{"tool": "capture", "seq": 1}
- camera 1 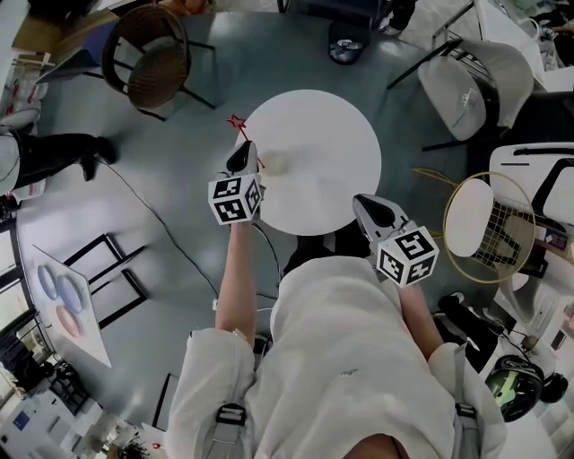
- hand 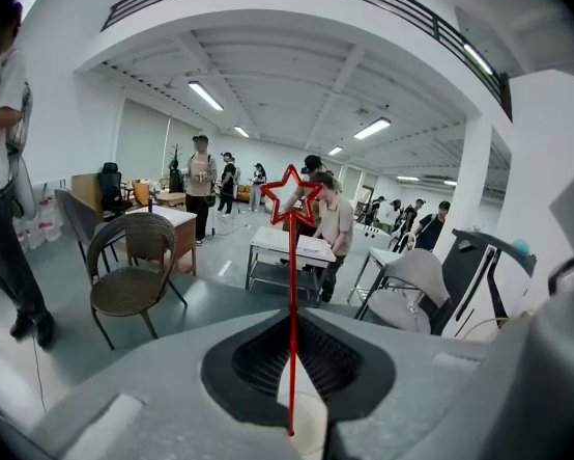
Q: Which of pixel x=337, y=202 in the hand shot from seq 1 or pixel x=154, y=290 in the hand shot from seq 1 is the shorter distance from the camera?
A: Pixel x=154, y=290 in the hand shot from seq 1.
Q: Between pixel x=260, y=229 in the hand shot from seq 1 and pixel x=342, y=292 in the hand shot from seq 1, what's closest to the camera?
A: Pixel x=260, y=229 in the hand shot from seq 1.
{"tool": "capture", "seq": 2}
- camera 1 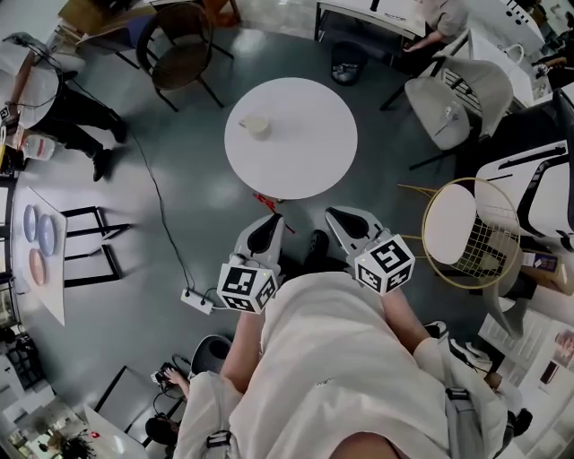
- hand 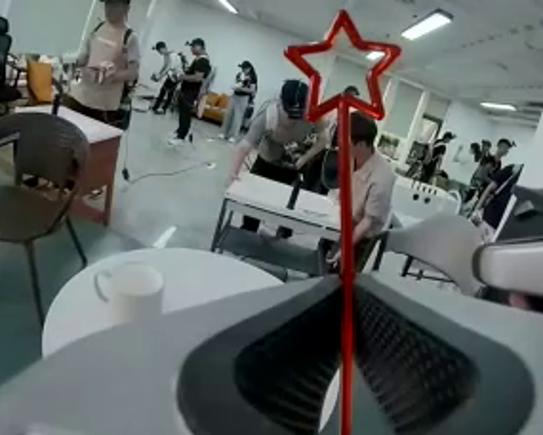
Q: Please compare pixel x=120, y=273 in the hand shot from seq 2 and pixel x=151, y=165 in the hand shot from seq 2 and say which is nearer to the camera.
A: Pixel x=120, y=273 in the hand shot from seq 2.
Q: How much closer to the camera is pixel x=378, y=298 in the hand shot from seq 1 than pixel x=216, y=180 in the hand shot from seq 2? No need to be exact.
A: 9 feet.
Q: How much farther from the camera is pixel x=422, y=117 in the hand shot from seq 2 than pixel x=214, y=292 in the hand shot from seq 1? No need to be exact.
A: 9 feet.
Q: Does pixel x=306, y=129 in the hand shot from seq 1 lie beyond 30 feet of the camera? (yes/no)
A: No.
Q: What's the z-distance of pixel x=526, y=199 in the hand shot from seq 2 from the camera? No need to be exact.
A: 3 feet.
